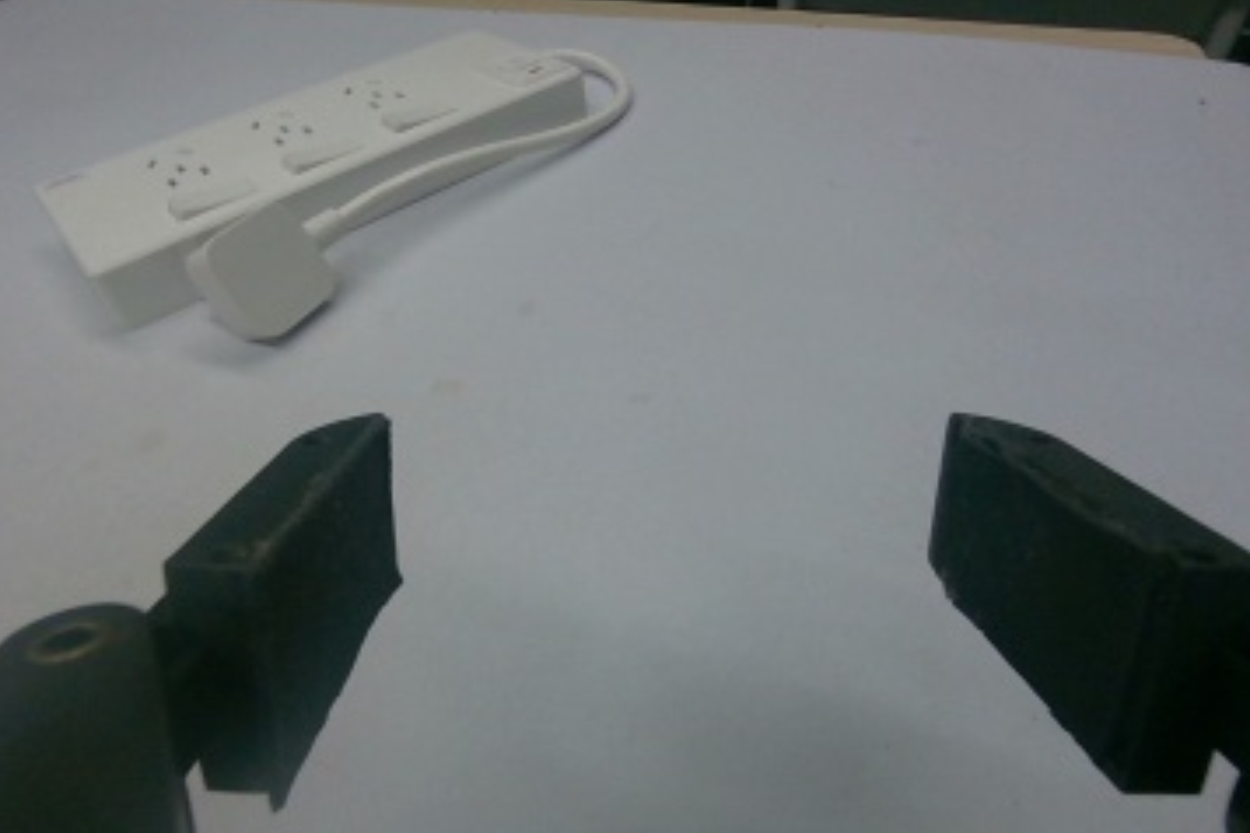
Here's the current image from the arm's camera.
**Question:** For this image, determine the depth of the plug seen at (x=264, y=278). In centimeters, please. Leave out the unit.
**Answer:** 24.5

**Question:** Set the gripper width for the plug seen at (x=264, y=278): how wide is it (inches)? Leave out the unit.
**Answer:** 1.5

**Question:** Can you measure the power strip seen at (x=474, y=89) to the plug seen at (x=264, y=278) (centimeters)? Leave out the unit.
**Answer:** 14.0

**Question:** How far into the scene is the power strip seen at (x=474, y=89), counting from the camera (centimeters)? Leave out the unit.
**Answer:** 33.0

